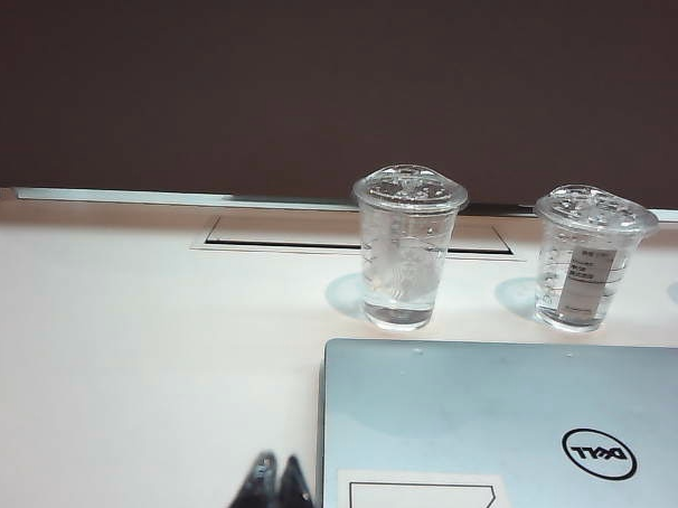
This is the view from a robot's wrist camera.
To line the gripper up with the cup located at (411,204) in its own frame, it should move 7.0 centimetres right and 6.8 centimetres down.
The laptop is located 24.7 centimetres from the end effector's fingertips.
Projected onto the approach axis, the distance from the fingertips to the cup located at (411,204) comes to 30.8 centimetres.
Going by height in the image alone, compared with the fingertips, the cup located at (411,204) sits higher.
